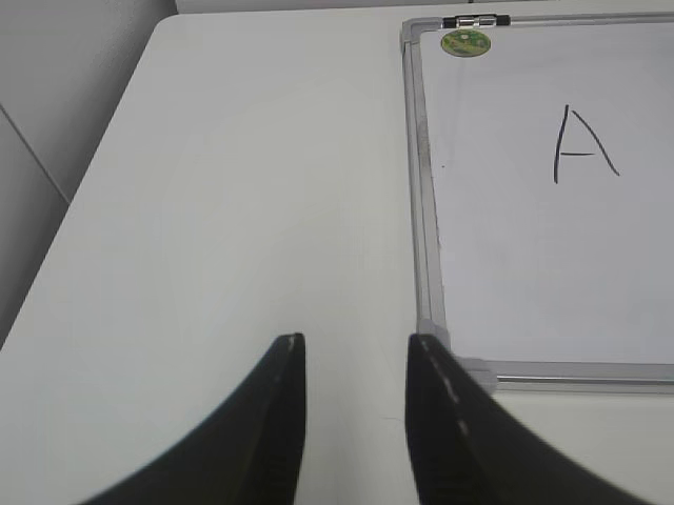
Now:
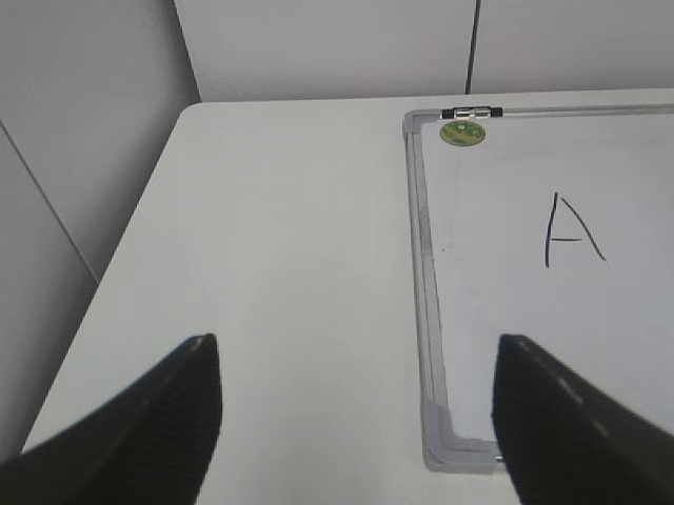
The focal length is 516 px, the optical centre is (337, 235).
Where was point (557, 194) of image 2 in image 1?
[568, 106]
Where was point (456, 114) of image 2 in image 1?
[459, 22]
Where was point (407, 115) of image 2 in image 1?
[404, 23]
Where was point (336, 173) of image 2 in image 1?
[327, 87]
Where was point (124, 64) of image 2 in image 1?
out of view
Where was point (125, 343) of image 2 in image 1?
[98, 265]
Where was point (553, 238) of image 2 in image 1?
[563, 152]
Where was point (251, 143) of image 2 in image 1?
[233, 56]
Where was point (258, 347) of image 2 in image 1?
[242, 269]
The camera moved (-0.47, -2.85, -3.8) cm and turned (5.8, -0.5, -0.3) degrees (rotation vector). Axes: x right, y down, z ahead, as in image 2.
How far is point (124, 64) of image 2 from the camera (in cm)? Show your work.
Match in image 1: out of view, so can't triangulate
Depth ≈ 62.7 cm
